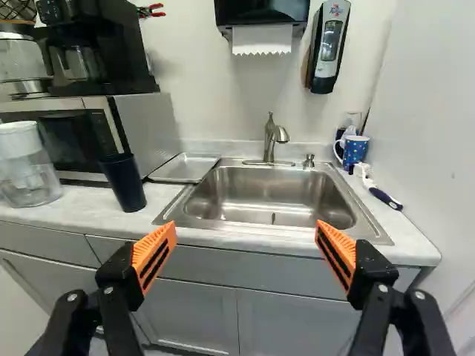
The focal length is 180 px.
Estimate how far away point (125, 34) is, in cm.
57.0
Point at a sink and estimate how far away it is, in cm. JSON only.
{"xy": [272, 196], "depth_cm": 87.8}
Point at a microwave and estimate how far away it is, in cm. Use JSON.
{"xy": [145, 130], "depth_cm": 67.7}
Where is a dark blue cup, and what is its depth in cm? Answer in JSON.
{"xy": [124, 184], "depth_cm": 49.8}
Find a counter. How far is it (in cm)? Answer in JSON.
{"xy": [74, 213], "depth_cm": 54.3}
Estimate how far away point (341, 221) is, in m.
0.574
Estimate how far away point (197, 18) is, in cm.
71.8
